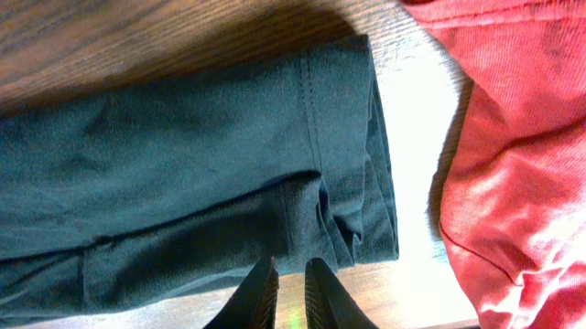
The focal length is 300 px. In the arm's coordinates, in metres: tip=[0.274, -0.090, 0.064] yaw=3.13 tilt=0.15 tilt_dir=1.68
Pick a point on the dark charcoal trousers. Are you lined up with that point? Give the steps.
Dark charcoal trousers: at (176, 178)
Where the gripper would land: (288, 166)
Error right in the picture ≈ -0.057 m
Error up in the picture ≈ -0.007 m
Picture right, in the arm's axes = (cos(yaw), sin(yaw)) = (cos(3.13), sin(3.13)) = (-1.000, 0.012)
Picture up, in the arm's axes = (-sin(yaw), cos(yaw)) = (-0.012, -1.000)
Move = error right × picture right + error up × picture up = -0.057 × (-1.000, 0.012) + (-0.007) × (-0.012, -1.000) = (0.057, 0.006) m
Target = tip + move = (0.274, -0.090) + (0.057, 0.006) = (0.331, -0.084) m
Distance to move = √(0.057² + 0.006²) = 0.057 m
Lined up (within 0.02 m)? 0.057 ≥ 0.02, so no
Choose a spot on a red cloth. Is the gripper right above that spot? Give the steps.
Red cloth: at (514, 202)
Where the gripper would land: (288, 166)
Error right in the picture ≈ 0.105 m
Error up in the picture ≈ -0.010 m
Picture right, in the arm's axes = (cos(yaw), sin(yaw)) = (cos(3.13), sin(3.13)) = (-1.000, 0.012)
Picture up, in the arm's axes = (-sin(yaw), cos(yaw)) = (-0.012, -1.000)
Move = error right × picture right + error up × picture up = 0.105 × (-1.000, 0.012) + (-0.010) × (-0.012, -1.000) = (-0.105, 0.011) m
Target = tip + move = (0.274, -0.090) + (-0.105, 0.011) = (0.169, -0.079) m
Distance to move = √((-0.105)² + 0.011²) = 0.106 m
Lined up (within 0.02 m)? 0.106 ≥ 0.02, so no
